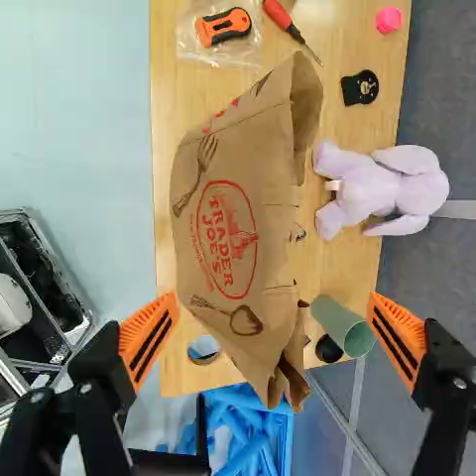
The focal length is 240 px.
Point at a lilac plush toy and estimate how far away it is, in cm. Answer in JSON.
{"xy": [386, 188], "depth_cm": 52.5}
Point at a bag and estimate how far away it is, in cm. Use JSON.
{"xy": [231, 239], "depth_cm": 35.8}
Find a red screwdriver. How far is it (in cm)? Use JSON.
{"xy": [283, 17], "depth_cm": 47.0}
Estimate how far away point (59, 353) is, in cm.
79.8
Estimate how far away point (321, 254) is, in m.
0.637
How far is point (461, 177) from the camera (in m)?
0.528
